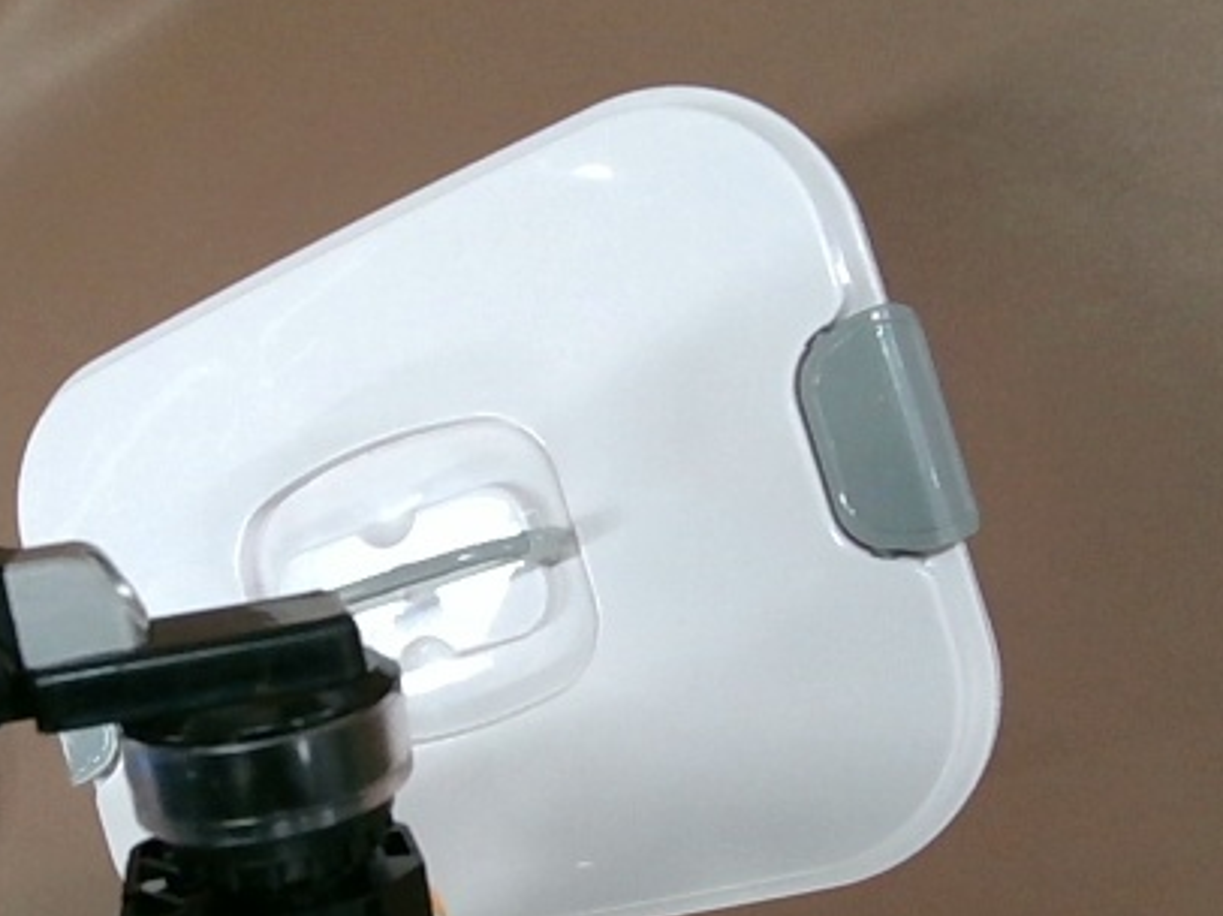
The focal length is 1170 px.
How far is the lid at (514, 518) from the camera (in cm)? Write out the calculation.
Actual size ≈ 23.7 cm
Edge pixels: (365, 220), (708, 907)
Apparent size = sqrt((708 - 365)^2 + (907 - 220)^2) = 768 px
Distance from the camera = focal length * actual size / apparent size = 1170 * 23.7 / 768 = 36.1 cm
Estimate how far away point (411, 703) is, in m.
0.384
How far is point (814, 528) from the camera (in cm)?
31.9
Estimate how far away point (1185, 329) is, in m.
0.408
